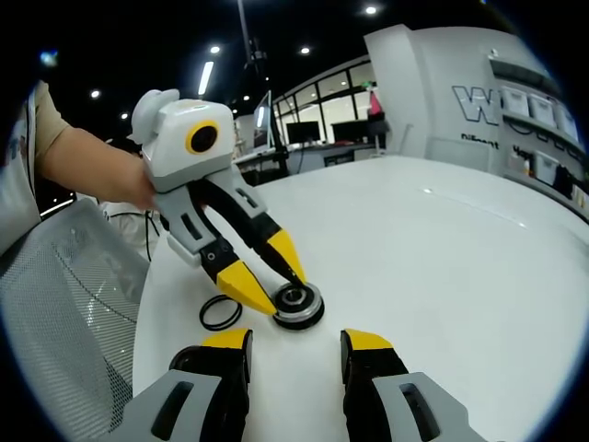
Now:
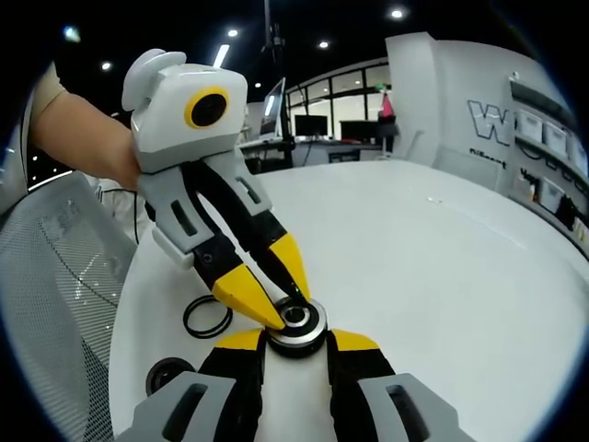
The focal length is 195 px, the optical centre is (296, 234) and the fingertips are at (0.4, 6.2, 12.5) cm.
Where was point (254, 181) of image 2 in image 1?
[251, 190]
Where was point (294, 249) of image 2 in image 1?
[288, 241]
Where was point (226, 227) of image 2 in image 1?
[231, 230]
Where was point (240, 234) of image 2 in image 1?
[243, 234]
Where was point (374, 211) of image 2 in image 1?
[366, 206]
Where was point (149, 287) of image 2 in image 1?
[167, 289]
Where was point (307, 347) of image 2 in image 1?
[306, 321]
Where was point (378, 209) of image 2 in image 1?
[370, 204]
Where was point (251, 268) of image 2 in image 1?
[248, 262]
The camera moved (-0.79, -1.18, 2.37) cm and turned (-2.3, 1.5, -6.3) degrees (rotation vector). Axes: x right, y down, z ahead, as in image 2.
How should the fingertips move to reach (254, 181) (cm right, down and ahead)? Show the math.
In image 1: (251, 190)
Lens distortion: small
With the camera's turn undone = (251, 190) rotated by (2.3, -1.5, 6.3) degrees = (251, 176)
Parallax in y = 176 - 181 = -5 px, too small to triangulate
Depth by eye: about 13.1 cm
Right of the camera: about -3.0 cm
Down from the camera: about -3.7 cm
Offset = (right, down, depth) - fingertips = (-3.0, -3.7, 13.1) - (0.4, 6.2, 12.5) = (-3.4, -9.9, 0.6) cm
Between the fingers? no
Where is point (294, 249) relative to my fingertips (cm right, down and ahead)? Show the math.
In image 1: (288, 241)
Lens distortion: small
With the camera's turn undone = (288, 241) rotated by (2.3, -1.5, 6.3) degrees = (283, 232)
Parallax in y = 232 - 249 = -17 px
Pixels from centre = 232 - 234 = -2 px
Depth = (focal length * move down - pixels from centre * move ahead) / parallax = (195 * (-1.18) - (-2) * 2.37) / (-17) = (-230.1 - (-4.74)) / (-17) = -225.36 / (-17) = 13.3 cm
Right of the camera = (x - centre x) * depth / focal length = (294 - 296) * 13.3 / 195 = -0.1 cm
Down from the camera = (y - centre y) * depth / focal length = (249 - 234) * 13.3 / 195 = 1.0 cm
Offset = (right, down, depth) - fingertips = (-0.1, 1.0, 13.3) - (0.4, 6.2, 12.5) = (-0.5, -5.2, 0.8) cm
Between the fingers? no
